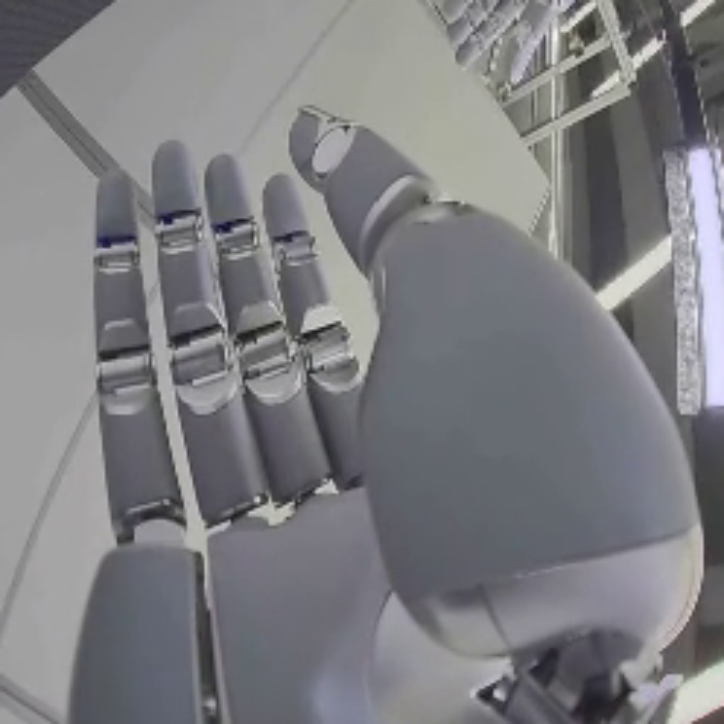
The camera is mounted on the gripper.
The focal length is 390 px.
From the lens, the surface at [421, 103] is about 124.1 cm away.
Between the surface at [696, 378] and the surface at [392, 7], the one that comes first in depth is the surface at [696, 378].
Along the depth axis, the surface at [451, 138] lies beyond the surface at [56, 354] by 24.6 cm.
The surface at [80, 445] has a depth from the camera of 116.5 cm.
